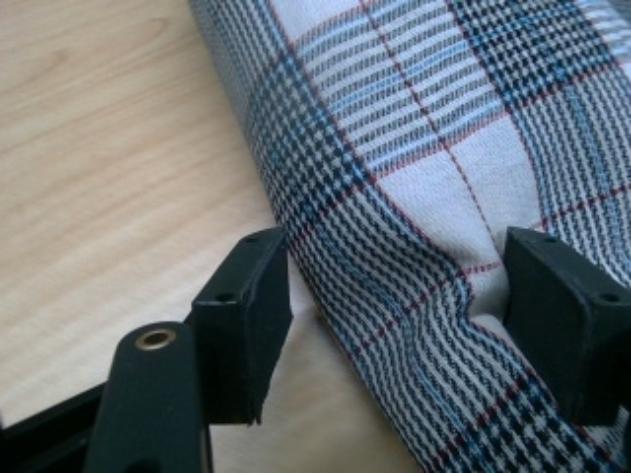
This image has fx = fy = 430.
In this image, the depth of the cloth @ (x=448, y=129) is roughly 103 millimeters.
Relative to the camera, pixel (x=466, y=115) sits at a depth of 103 millimeters.
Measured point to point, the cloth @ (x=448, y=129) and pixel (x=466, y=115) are 6 millimeters apart.
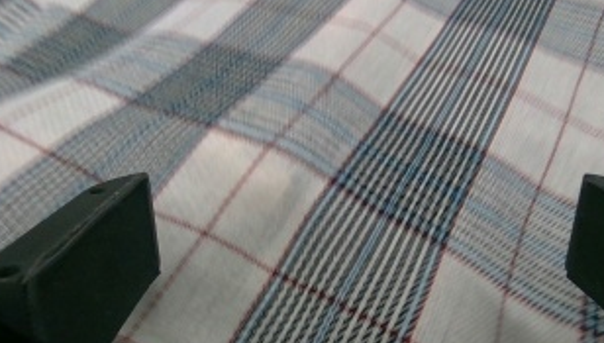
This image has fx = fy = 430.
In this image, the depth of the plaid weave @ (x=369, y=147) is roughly 146 millimeters.
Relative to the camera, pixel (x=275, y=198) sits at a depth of 136 millimeters.
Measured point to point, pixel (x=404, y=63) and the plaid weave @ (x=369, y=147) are 47 millimeters apart.
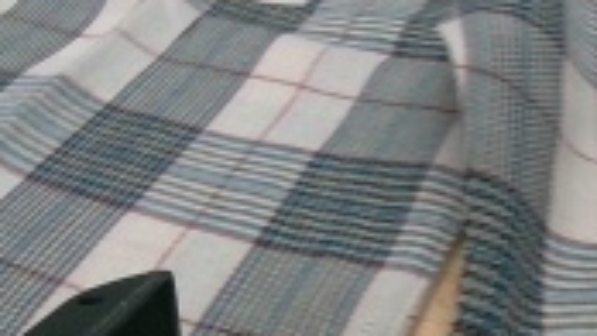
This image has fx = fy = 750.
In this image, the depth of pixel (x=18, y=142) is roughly 237 millimeters.
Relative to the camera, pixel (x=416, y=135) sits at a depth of 217 millimeters.
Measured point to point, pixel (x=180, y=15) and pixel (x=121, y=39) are 23 millimeters apart.
